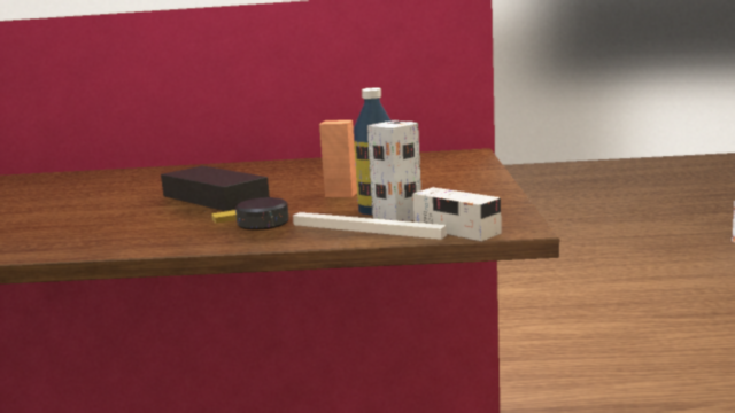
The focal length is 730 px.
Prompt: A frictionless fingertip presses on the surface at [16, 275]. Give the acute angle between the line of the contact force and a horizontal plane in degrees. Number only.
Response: 1

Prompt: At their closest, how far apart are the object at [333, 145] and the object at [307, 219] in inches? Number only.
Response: 6.6

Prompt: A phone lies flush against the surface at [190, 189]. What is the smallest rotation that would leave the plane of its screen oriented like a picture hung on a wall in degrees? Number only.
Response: 0

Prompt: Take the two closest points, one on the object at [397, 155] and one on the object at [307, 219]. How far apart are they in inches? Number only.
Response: 1.1

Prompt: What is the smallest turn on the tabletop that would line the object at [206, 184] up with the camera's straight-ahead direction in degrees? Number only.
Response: 43

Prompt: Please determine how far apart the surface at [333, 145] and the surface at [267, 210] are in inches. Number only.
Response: 9.0

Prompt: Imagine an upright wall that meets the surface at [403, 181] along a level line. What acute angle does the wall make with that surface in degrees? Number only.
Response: 0

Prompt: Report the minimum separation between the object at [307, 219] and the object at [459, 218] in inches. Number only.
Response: 0.2

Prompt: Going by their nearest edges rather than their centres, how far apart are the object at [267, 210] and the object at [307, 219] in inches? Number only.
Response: 0.5

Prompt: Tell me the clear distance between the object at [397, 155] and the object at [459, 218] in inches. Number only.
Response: 1.1

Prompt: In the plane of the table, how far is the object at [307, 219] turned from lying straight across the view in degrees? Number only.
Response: 30

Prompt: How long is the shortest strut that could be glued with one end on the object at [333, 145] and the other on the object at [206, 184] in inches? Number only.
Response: 4.1

